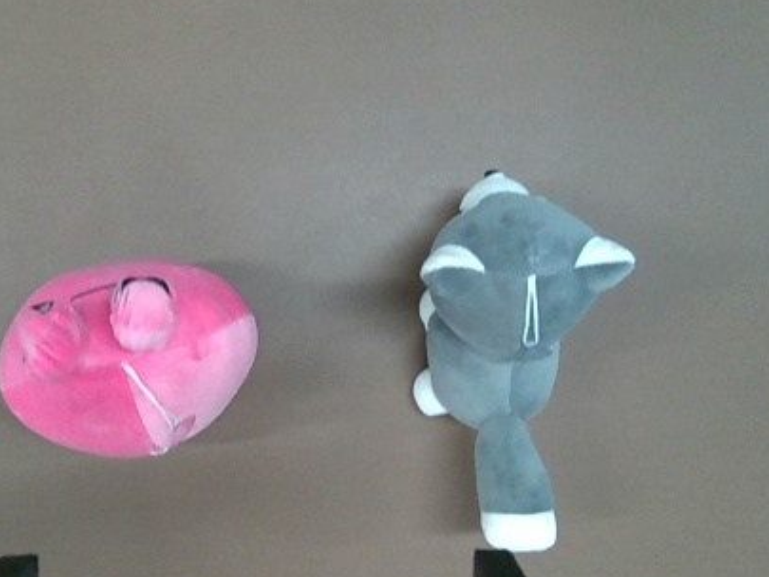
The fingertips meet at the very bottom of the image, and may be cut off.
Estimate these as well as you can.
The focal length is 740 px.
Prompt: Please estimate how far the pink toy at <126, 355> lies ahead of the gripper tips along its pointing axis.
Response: The pink toy at <126, 355> is 31.3 cm ahead.

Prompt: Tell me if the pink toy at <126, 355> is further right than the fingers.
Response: nope

